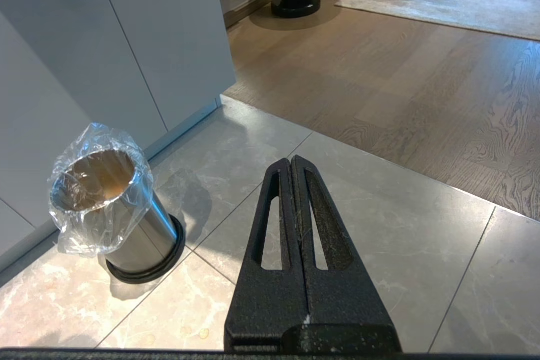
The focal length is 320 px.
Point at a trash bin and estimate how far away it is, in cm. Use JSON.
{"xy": [114, 220], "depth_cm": 67.1}
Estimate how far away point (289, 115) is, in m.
1.233
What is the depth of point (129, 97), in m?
0.927
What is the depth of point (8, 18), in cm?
65.7
